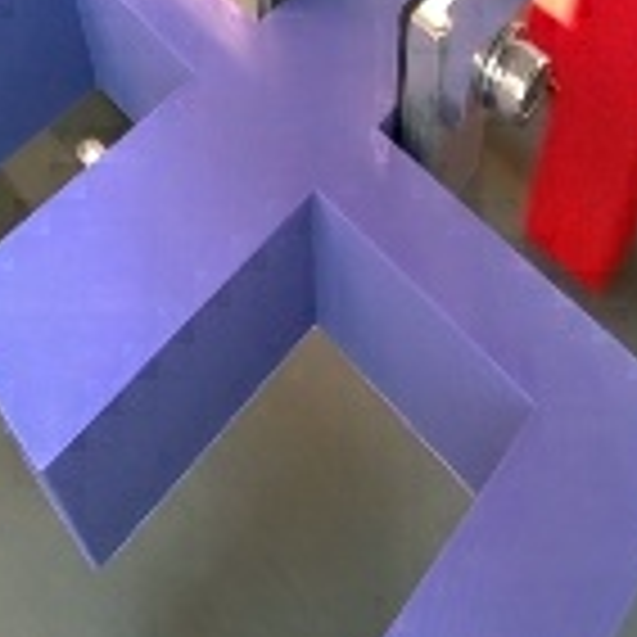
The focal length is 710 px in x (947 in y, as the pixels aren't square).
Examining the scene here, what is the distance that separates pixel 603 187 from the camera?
212 millimetres

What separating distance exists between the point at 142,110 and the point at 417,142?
0.210 feet

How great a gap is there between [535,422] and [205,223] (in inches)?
2.14

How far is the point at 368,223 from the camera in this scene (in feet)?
0.364

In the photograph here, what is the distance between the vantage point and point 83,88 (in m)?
0.163

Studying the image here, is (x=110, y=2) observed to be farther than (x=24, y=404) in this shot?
Yes

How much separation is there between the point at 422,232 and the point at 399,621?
0.045 meters

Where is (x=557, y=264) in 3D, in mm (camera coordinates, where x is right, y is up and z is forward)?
(82, 14, 241)

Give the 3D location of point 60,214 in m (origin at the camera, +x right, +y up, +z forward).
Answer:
(-0.041, 0.012, 0.112)

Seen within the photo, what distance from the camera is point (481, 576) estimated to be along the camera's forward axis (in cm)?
9.0

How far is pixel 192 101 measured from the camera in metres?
0.123

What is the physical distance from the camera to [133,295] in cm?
10.6

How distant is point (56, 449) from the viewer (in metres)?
0.097

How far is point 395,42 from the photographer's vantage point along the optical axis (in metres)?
0.128

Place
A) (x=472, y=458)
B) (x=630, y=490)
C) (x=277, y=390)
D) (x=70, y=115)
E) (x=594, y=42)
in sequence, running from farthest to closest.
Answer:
(x=70, y=115) > (x=277, y=390) > (x=594, y=42) > (x=472, y=458) > (x=630, y=490)

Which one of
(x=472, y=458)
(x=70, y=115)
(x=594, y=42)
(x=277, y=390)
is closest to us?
(x=472, y=458)

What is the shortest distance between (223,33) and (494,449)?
0.074 metres

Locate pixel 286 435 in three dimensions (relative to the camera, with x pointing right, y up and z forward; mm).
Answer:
(-9, -26, 216)

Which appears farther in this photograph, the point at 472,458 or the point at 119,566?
the point at 119,566

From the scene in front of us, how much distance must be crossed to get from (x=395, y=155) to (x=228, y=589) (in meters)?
0.115

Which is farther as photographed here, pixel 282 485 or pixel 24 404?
pixel 282 485

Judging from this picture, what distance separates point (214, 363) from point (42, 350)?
2.6cm

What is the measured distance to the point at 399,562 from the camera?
0.197 metres
